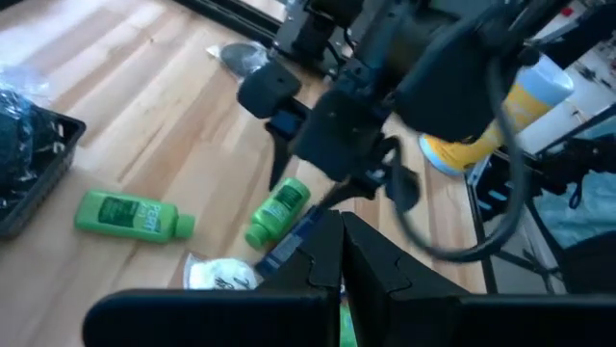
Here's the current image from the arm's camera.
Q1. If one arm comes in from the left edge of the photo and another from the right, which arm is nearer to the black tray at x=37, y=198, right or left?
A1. Left.

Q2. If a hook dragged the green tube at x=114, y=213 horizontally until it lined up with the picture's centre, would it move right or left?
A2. Right.

